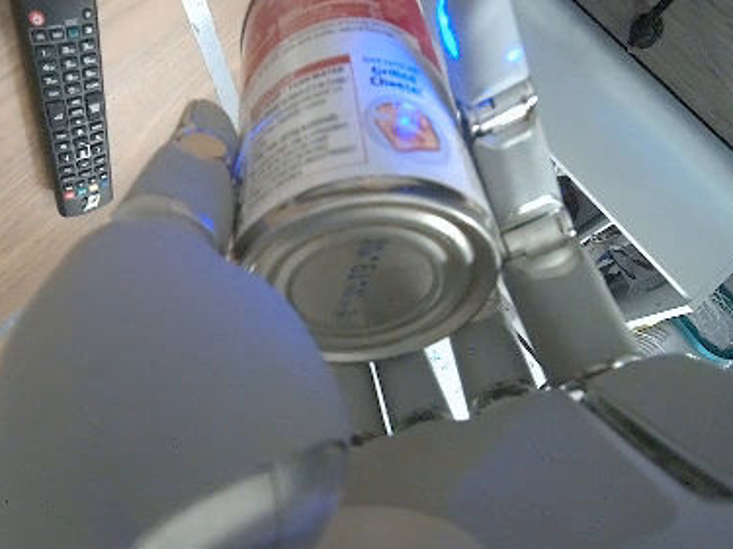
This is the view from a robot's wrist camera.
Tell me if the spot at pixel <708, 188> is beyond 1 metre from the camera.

yes

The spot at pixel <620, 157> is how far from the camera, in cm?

158.9 centimetres

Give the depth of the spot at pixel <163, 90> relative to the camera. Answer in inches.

14.2 inches

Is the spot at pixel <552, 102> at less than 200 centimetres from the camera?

yes

